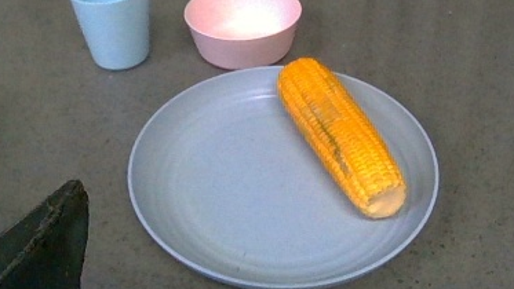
farther one between the plate and the cup = the cup
farther one between the bowl and the corn = the bowl
gripper opening for the corn = 4.6 cm
